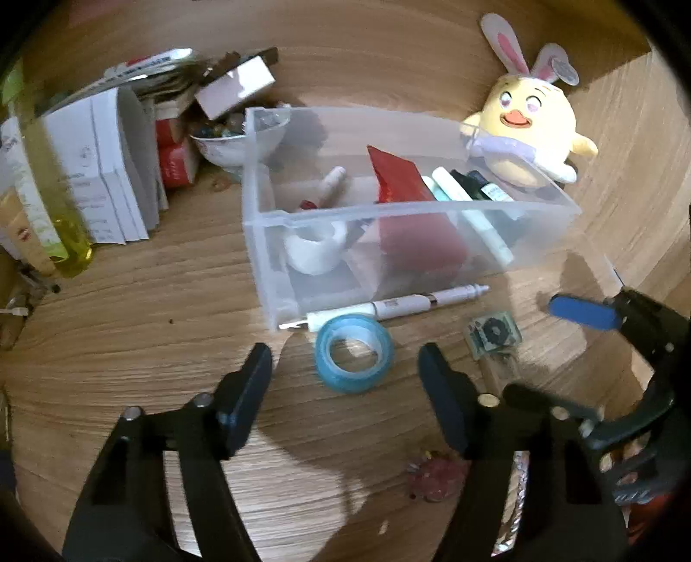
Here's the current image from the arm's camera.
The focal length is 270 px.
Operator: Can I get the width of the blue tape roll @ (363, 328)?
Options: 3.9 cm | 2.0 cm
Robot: 3.9 cm
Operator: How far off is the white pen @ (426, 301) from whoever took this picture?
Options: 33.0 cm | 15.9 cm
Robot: 15.9 cm
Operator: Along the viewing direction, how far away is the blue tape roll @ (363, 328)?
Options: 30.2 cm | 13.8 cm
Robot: 13.8 cm
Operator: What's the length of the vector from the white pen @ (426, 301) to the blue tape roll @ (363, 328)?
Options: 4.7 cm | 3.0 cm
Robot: 4.7 cm
